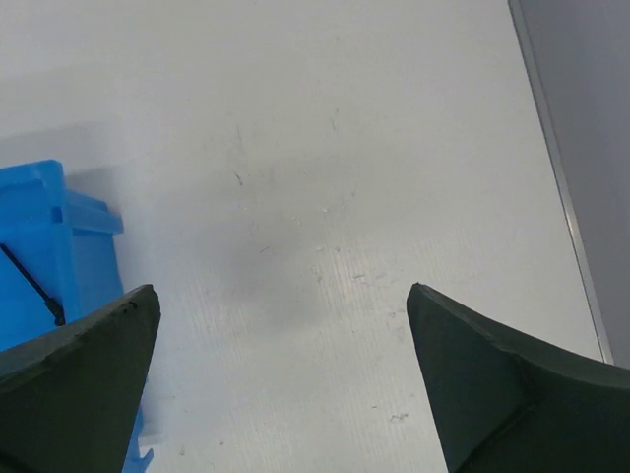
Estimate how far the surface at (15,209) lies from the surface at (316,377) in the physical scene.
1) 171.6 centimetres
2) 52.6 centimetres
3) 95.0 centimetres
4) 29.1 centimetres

4

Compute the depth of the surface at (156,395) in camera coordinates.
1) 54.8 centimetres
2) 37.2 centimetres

2

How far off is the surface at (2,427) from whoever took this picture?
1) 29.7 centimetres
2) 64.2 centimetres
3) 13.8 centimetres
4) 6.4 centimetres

4

